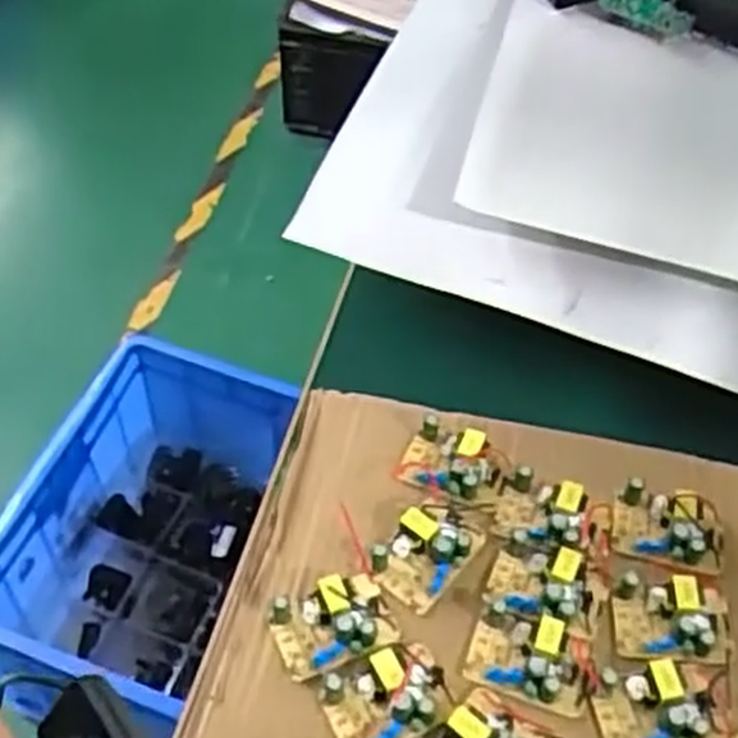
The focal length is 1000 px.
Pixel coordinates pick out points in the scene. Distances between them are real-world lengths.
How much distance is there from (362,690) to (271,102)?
154.0cm

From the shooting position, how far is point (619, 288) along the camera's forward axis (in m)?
0.641

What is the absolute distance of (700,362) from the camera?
0.622 meters

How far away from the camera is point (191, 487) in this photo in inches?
50.75

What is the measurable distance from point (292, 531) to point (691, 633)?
0.611 feet

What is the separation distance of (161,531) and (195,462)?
4.07 inches

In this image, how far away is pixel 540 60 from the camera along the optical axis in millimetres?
741

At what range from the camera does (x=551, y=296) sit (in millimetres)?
646

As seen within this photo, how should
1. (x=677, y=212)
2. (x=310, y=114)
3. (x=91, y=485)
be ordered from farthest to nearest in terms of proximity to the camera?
(x=310, y=114)
(x=91, y=485)
(x=677, y=212)

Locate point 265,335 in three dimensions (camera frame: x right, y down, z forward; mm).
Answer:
(-165, -53, 1593)

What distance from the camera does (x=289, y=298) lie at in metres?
1.545

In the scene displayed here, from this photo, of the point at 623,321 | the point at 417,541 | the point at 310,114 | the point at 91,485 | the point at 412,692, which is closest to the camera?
the point at 412,692

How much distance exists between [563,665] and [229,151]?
1.608 m

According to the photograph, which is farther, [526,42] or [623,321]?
[526,42]

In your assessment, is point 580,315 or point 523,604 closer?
point 523,604

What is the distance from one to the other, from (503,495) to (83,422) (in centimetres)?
78.6

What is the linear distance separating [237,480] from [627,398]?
0.726 metres

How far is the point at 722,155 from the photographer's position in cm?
78.6

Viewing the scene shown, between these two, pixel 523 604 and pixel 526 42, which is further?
pixel 526 42

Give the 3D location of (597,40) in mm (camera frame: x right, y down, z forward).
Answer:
(169, -243, 737)

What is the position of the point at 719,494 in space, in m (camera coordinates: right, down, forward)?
(0.174, 0.062, 0.504)

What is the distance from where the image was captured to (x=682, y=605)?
448 millimetres

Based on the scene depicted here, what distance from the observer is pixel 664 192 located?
2.644ft
